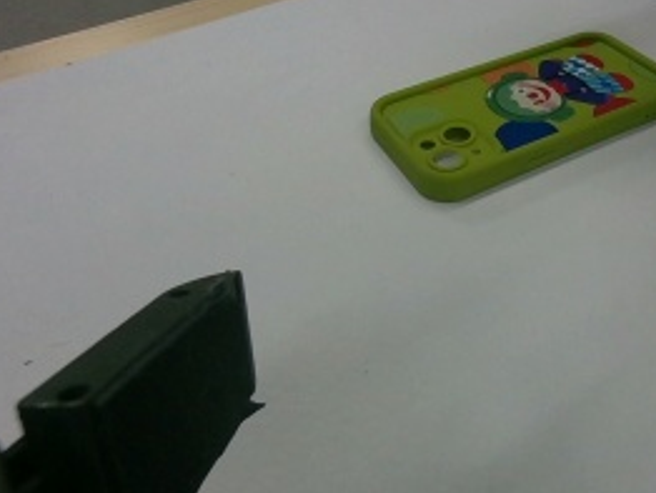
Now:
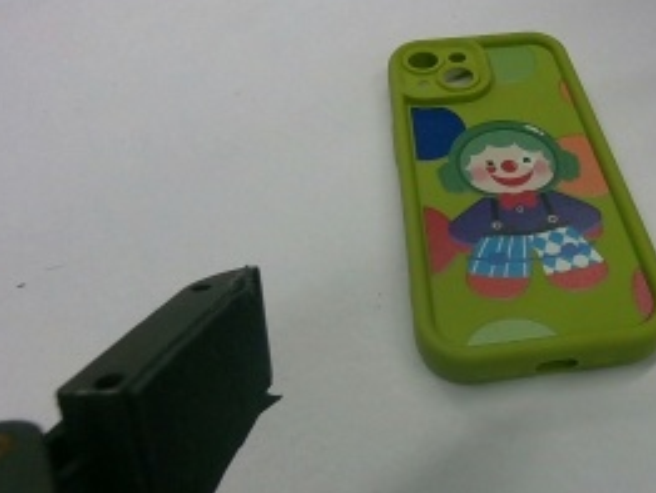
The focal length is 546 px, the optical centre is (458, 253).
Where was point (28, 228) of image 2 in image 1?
[34, 308]
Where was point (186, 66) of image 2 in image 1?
[184, 148]
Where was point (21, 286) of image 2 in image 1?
[27, 364]
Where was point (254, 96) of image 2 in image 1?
[247, 175]
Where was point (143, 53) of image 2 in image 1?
[144, 138]
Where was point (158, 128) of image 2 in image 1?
[158, 208]
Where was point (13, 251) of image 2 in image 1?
[20, 330]
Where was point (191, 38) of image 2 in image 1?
[188, 122]
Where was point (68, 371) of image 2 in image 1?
hidden
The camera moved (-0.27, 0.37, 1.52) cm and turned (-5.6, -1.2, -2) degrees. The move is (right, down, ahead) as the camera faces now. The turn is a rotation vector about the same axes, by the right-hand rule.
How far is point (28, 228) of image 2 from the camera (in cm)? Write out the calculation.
Match in image 1: (34, 308)
Lens distortion: small
Without the rotation = (34, 308) rotated by (5.6, 1.2, 2) degrees = (53, 240)
Shift in x = 53 - 28 = 25 px
Pixels from centre = 53 - 458 = -405 px
Depth = (focal length · move right - pixels from centre · move ahead) / shift = (546 · (-0.27) - (-405) · 1.52) / 25 = (-147.42 - (-615.6)) / 25 = 468.18 / 25 = 18.7 cm
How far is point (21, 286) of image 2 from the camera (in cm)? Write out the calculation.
Match in image 1: (27, 364)
Lens distortion: small
Without the rotation = (27, 364) rotated by (5.6, 1.2, 2) degrees = (48, 294)
Shift in x = 48 - 21 = 27 px
Pixels from centre = 48 - 458 = -410 px
Depth = (focal length · move right - pixels from centre · move ahead) / shift = (546 · (-0.27) - (-410) · 1.52) / 27 = (-147.42 - (-623.2)) / 27 = 475.78 / 27 = 17.6 cm
